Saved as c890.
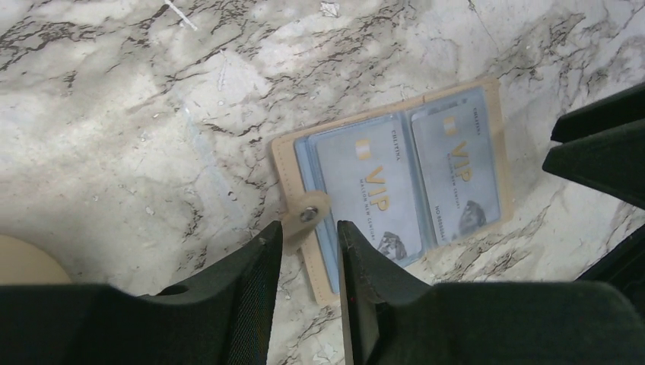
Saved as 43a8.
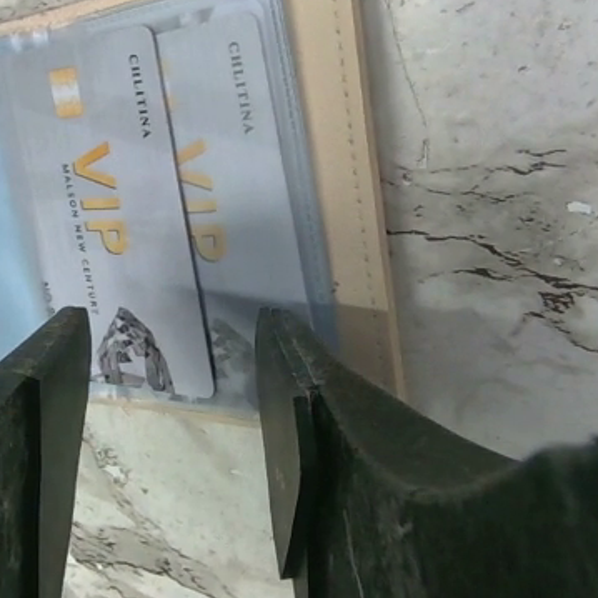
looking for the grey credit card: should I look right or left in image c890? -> Right
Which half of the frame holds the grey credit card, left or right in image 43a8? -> Left
